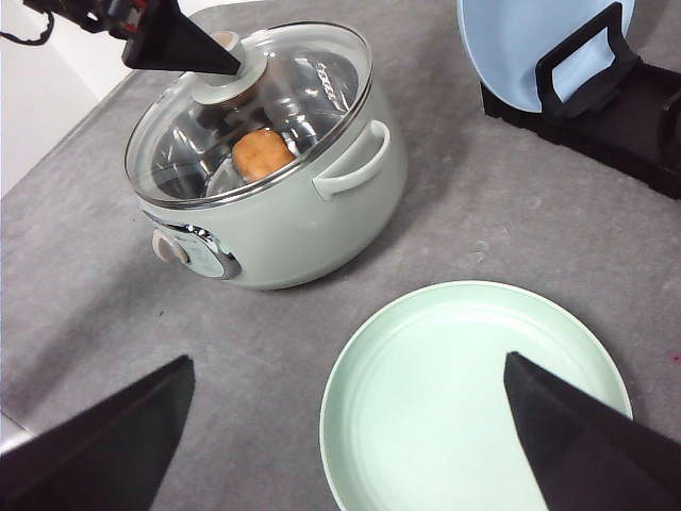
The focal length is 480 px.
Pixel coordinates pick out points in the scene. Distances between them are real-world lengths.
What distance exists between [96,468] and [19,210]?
0.809 m

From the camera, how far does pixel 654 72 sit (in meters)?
0.453

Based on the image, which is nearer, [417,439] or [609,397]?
[609,397]

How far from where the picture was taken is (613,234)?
1.263 feet

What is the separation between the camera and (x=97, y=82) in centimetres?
145.3

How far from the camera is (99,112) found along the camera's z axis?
0.863 m

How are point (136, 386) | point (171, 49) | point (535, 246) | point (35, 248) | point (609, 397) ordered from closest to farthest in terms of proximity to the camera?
1. point (136, 386)
2. point (609, 397)
3. point (171, 49)
4. point (535, 246)
5. point (35, 248)

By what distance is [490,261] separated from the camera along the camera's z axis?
1.338ft

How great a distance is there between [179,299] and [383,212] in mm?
240

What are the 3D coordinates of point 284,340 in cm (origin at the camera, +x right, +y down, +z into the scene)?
(-5.8, 7.7, 42.8)

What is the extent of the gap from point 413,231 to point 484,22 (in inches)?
7.60

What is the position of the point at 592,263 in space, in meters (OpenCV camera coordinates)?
(0.189, 0.007, 0.376)

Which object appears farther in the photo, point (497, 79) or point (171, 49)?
point (497, 79)

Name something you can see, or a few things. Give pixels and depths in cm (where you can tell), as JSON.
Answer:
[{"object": "green plate", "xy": [474, 399], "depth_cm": 33.6}, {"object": "potato", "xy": [263, 152], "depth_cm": 44.2}, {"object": "glass lid", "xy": [250, 112]}]

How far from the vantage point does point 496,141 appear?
49.0 centimetres

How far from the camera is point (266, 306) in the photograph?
18.08 inches

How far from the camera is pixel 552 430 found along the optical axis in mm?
101

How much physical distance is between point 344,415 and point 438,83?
411mm
